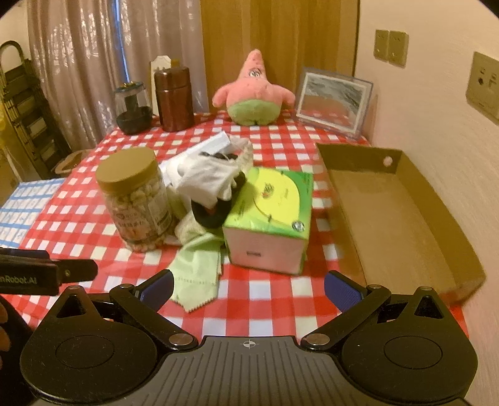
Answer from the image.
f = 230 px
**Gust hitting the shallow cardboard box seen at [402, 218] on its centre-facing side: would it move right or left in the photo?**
Right

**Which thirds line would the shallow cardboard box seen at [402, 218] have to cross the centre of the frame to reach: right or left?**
Left

